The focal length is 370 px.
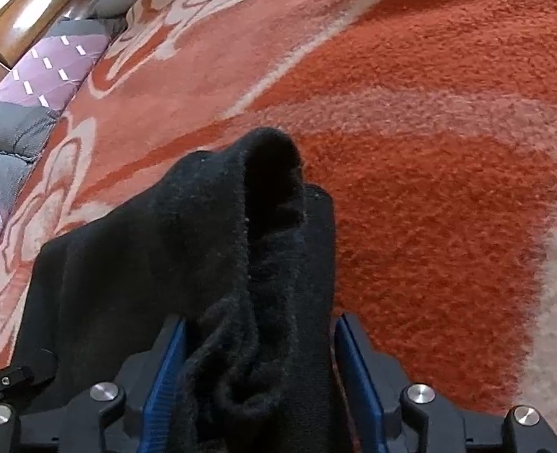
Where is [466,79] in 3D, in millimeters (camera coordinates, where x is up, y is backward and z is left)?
(78, -172, -102)

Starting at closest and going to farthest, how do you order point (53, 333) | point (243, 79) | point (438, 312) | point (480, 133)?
point (438, 312) → point (480, 133) → point (53, 333) → point (243, 79)

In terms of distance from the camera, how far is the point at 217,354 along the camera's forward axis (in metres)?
0.098

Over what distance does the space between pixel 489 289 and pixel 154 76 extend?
512mm

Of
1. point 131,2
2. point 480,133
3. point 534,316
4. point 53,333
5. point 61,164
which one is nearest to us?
point 534,316

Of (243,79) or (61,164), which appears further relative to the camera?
(61,164)

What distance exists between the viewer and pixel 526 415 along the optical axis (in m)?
0.064

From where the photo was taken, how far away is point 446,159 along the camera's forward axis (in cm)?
15.9

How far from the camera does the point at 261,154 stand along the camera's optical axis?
0.418ft

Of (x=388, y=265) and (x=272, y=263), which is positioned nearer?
(x=272, y=263)

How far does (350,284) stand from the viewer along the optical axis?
16.1 cm

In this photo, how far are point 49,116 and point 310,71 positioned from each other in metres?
0.886

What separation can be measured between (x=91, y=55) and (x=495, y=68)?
1.124m

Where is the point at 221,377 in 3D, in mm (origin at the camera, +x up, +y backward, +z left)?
(-42, -97, 15)

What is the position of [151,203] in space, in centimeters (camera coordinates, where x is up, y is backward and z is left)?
(0.9, -13.9, 4.9)

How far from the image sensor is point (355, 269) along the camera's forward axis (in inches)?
6.43

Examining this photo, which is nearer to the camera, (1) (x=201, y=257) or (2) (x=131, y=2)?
(1) (x=201, y=257)

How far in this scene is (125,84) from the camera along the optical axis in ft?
1.870

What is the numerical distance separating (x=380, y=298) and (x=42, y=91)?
1.103 m

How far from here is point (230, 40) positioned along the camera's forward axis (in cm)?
38.6

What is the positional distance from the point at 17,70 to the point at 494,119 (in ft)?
4.171

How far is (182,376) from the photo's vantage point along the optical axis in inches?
3.63

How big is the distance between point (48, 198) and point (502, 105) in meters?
0.642
